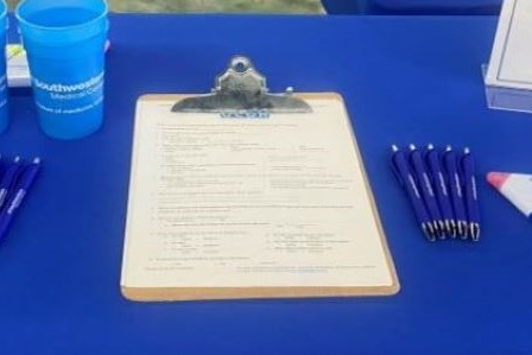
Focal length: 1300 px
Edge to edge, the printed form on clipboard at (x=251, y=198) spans 0.23 m.
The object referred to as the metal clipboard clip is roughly 0.13 m long.
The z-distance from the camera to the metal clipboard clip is 1.28 m.
